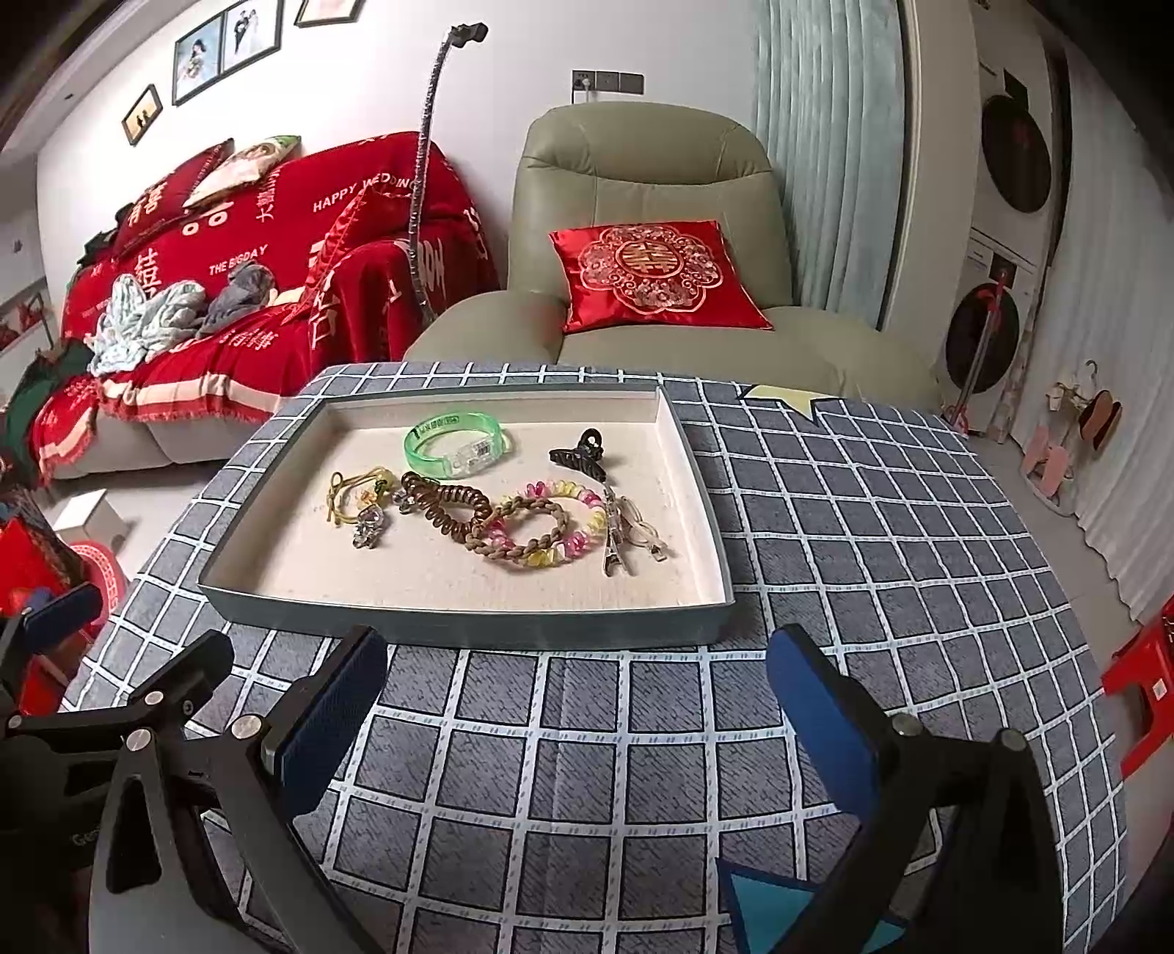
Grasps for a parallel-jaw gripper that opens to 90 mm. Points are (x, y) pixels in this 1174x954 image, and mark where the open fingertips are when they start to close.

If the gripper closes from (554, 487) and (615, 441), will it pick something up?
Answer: Yes

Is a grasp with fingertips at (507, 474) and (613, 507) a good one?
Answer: No

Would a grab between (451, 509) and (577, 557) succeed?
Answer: No

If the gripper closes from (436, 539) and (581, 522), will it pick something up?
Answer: No

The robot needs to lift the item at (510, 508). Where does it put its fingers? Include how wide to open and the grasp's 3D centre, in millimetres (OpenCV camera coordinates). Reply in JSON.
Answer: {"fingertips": [[502, 591], [514, 484]], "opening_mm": 88, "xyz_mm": [-39, 18, 264]}

